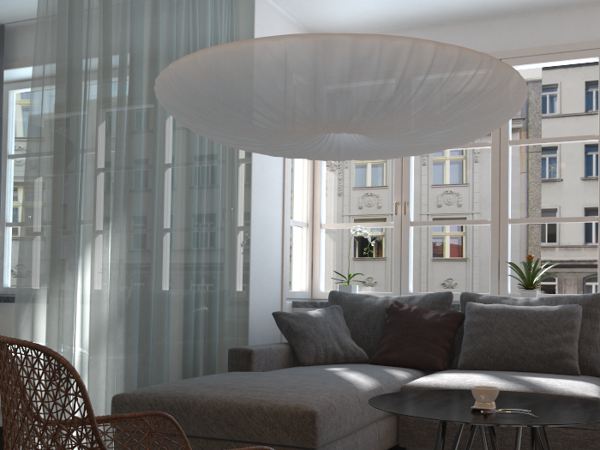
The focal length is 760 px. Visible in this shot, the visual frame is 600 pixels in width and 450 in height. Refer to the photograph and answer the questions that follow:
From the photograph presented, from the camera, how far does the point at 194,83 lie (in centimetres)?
266

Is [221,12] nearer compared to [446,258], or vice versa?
[221,12]

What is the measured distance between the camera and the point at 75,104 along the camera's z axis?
3.40m

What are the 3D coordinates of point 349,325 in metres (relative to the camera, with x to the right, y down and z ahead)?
(0.31, 0.63, 4.71)

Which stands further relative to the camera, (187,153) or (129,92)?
(187,153)

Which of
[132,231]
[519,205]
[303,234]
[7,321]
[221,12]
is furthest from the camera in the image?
[519,205]

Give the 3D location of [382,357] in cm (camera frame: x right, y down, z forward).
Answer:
(48, 78, 439)

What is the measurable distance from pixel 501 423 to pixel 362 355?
2.36m

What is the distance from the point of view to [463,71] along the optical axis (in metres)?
2.51

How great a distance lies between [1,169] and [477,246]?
196ft

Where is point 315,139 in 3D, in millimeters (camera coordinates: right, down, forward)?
(66, -349, 3138)

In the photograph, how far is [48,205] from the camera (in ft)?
10.5

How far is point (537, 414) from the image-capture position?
2.30 meters

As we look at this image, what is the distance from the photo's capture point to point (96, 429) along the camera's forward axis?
1667 mm

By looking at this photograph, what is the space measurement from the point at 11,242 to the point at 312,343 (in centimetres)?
192

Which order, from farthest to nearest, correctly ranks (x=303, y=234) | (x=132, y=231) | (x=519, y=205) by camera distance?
(x=519, y=205), (x=303, y=234), (x=132, y=231)

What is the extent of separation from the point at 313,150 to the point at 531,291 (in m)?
2.19

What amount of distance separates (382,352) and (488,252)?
189ft

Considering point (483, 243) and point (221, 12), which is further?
point (483, 243)

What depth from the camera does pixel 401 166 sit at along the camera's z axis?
5.42 metres

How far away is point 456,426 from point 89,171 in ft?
6.83

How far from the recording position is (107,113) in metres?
3.59

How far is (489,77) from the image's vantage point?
2.57 m
